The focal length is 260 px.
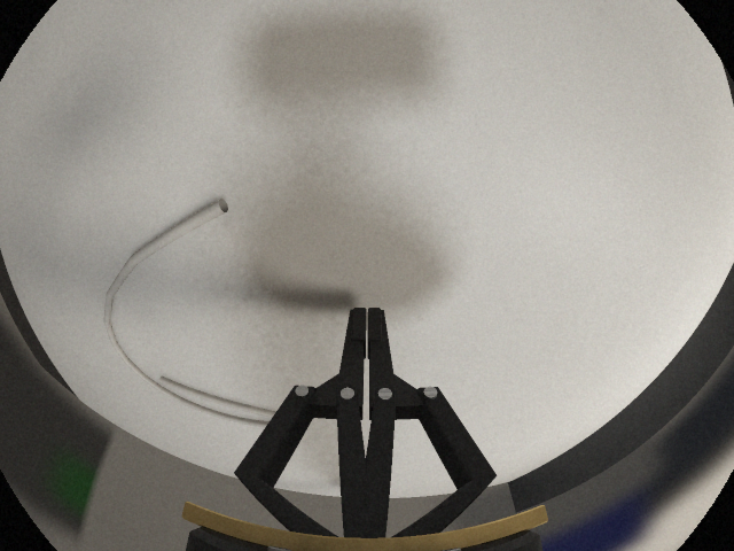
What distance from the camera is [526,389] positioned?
7.86 inches

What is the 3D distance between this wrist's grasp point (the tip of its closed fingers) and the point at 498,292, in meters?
0.075

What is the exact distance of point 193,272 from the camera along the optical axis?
0.383 ft

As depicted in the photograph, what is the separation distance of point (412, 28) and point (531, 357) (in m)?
0.222

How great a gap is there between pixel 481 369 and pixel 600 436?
76.6cm

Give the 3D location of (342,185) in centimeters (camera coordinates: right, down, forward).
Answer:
(-1.0, -3.6, 9.9)

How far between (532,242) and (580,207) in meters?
0.038

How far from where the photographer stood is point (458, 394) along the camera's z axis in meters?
0.188

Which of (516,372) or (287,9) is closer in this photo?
(287,9)

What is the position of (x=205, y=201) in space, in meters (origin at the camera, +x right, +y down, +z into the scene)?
(-0.073, -0.033, 0.097)

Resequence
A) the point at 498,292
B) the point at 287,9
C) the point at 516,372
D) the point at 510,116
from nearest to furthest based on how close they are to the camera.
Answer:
the point at 287,9 < the point at 510,116 < the point at 498,292 < the point at 516,372

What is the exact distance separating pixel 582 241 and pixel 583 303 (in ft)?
0.191

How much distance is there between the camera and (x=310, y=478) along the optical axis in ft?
1.110

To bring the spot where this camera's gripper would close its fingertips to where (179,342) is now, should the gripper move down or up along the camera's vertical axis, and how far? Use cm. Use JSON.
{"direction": "down", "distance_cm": 2.8}

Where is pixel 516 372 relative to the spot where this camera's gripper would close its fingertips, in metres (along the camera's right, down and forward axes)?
(0.124, 0.060, 0.057)

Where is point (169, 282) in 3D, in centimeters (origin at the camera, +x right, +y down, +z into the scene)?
(-11.5, 0.4, 12.0)

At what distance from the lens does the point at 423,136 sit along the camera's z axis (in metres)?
0.088

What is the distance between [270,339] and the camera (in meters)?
0.144

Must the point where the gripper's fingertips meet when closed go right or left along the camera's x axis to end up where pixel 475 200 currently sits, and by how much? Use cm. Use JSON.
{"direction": "right", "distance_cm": 4.7}

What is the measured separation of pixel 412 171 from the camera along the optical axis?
0.096 m

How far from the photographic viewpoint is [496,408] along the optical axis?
21.3cm

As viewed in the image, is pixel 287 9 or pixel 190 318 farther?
pixel 190 318

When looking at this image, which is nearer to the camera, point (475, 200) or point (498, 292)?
point (475, 200)

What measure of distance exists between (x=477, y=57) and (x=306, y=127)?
0.074 meters

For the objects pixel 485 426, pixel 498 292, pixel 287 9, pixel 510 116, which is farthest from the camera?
pixel 485 426

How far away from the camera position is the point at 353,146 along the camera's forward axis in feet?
0.296

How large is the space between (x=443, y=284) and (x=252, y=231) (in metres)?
0.095
